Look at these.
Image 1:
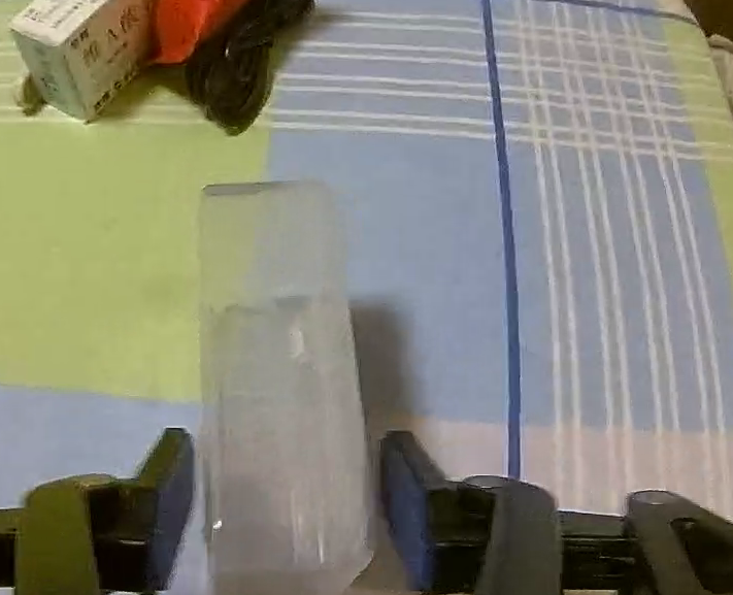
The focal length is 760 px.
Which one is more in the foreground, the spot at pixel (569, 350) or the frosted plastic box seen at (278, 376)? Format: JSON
{"answer": "frosted plastic box seen at (278, 376)"}
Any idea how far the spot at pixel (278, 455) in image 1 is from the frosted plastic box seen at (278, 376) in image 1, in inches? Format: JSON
{"answer_in": 0.6}
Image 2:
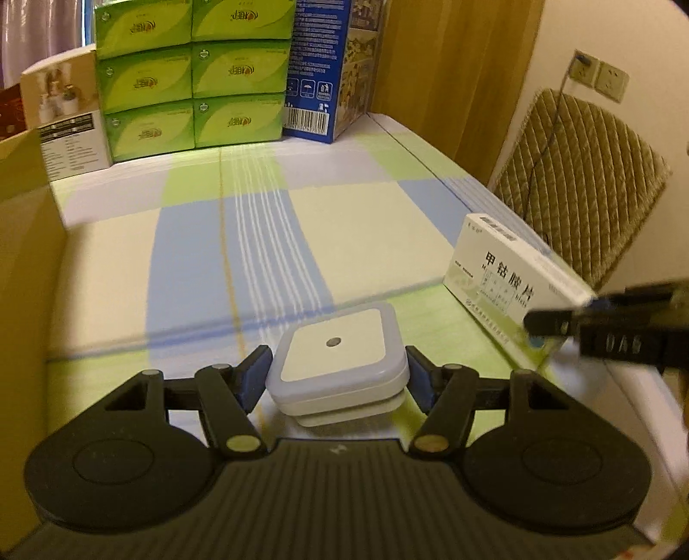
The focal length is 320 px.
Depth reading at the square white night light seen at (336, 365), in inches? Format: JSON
{"answer_in": 5.0}
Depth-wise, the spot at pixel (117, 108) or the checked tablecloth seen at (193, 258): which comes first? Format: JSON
{"answer": "checked tablecloth seen at (193, 258)"}
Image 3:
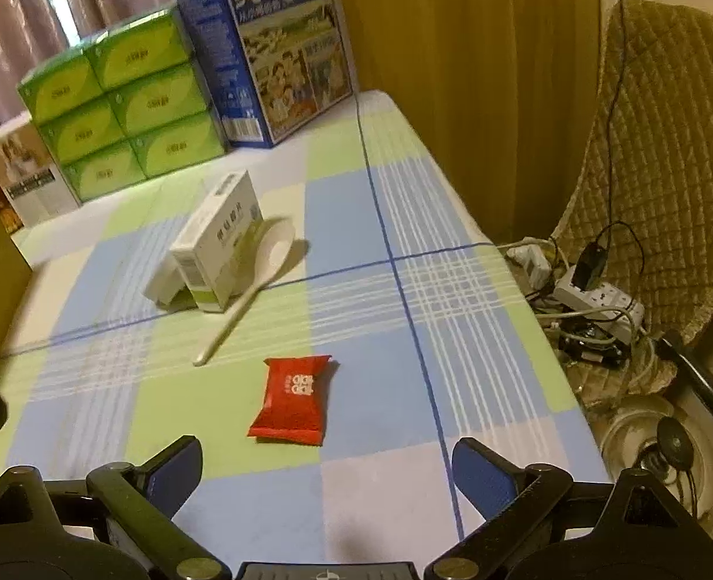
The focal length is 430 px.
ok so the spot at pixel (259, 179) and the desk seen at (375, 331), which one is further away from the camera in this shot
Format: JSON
{"answer": "spot at pixel (259, 179)"}
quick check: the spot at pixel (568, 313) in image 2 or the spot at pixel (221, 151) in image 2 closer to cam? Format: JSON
{"answer": "spot at pixel (568, 313) in image 2"}
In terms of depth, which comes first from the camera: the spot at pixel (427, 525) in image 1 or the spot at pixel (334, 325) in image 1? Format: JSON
{"answer": "spot at pixel (427, 525) in image 1"}
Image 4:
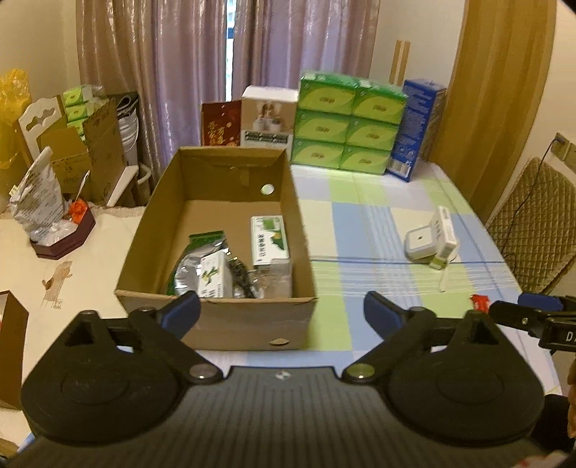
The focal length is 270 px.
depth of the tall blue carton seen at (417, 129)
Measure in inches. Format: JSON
{"answer_in": 23.9}
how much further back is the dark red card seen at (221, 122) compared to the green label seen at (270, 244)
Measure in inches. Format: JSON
{"answer_in": 6.7}
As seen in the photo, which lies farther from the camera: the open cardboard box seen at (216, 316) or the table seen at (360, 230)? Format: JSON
{"answer": "table"}
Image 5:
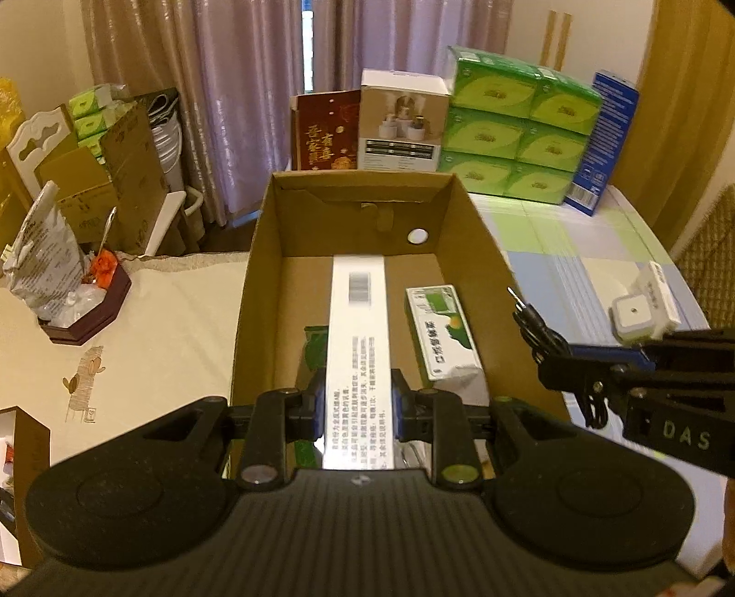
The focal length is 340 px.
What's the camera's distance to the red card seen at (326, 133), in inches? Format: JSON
{"answer_in": 18.8}
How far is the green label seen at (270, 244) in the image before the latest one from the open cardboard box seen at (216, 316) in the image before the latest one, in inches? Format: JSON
{"answer_in": 7.8}
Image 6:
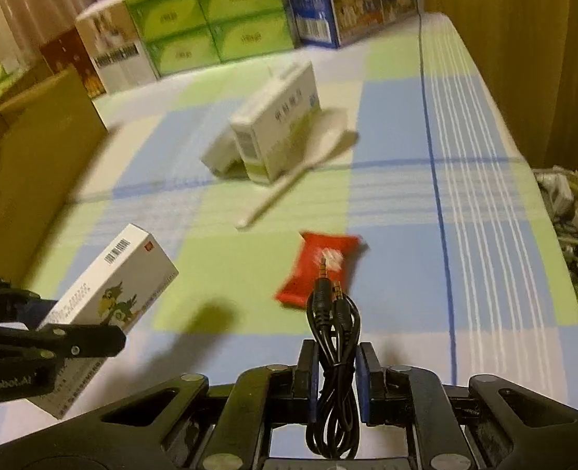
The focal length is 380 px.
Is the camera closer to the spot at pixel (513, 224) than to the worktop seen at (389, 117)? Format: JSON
{"answer": true}
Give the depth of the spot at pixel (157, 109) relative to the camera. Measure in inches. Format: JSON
{"answer_in": 22.7}
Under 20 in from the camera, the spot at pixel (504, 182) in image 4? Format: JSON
{"answer": false}
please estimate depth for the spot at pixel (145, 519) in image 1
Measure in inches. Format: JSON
{"answer_in": 3.7}
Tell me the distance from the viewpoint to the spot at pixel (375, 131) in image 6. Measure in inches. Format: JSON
{"answer_in": 15.4}
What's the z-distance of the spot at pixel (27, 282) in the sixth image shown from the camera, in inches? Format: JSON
{"answer_in": 15.1}
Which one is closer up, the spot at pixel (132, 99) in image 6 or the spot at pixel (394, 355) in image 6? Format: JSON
{"answer": "spot at pixel (394, 355) in image 6"}
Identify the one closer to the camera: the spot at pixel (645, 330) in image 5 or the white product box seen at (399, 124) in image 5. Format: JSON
{"answer": "spot at pixel (645, 330) in image 5"}
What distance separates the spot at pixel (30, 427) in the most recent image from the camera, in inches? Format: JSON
{"answer_in": 10.0}
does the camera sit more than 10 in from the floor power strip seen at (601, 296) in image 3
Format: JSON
{"answer": true}
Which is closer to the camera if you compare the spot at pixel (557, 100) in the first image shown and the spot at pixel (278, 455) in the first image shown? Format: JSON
{"answer": "spot at pixel (278, 455) in the first image shown"}
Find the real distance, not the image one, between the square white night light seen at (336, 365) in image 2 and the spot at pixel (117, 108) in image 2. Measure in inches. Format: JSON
{"answer_in": 17.2}
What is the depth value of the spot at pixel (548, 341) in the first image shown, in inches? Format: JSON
{"answer_in": 8.5}
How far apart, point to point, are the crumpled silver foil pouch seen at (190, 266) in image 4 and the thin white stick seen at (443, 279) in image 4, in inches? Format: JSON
{"answer_in": 18.0}
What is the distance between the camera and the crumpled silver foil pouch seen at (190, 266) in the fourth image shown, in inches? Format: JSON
{"answer_in": 14.7}
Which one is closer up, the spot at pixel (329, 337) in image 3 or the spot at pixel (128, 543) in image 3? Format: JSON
{"answer": "spot at pixel (128, 543) in image 3"}
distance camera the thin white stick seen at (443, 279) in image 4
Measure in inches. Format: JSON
{"answer_in": 17.8}
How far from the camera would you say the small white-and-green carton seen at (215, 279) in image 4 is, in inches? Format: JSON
{"answer_in": 13.9}
